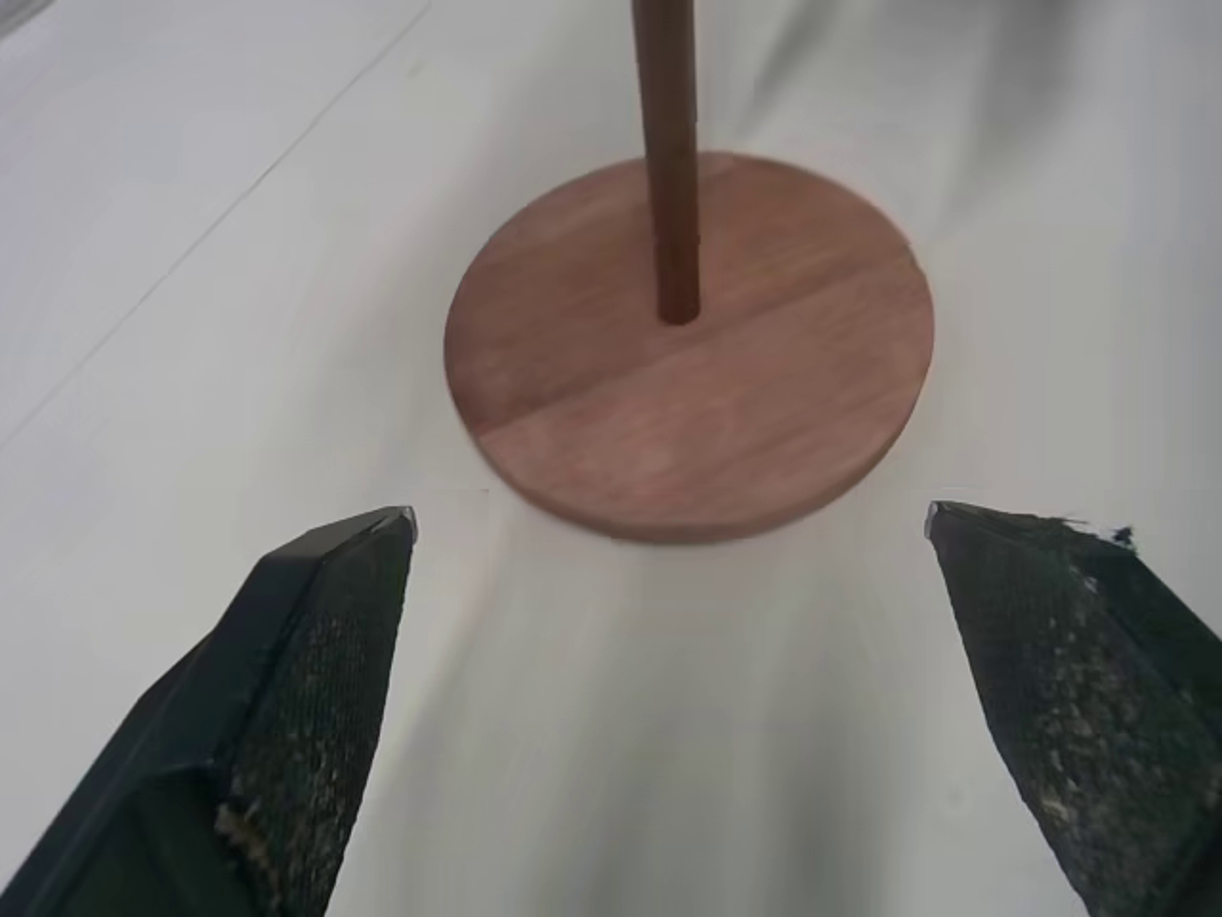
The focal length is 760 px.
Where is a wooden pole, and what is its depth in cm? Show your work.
Location: (673, 191)
Endpoints: (648, 162), (696, 161)
Span in the image = √((696 - 648)² + (162 - 161)²) = 48 px
Actual span ≈ 1.1 cm
Distance = focal length × actual span / span in the image = 760 × 1.1 / 48 = 17.4 cm
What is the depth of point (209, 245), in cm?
29.3
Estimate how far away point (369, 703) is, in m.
0.086
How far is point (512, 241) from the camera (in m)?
0.248
